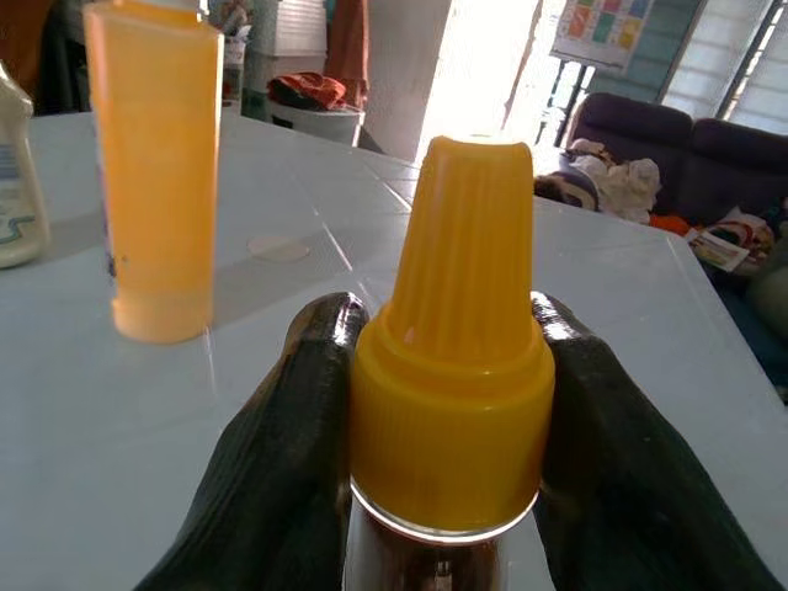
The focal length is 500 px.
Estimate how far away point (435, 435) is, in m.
0.062
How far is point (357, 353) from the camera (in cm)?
7.0
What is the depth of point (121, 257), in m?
0.229
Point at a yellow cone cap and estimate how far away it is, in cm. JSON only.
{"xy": [451, 382], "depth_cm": 6.2}
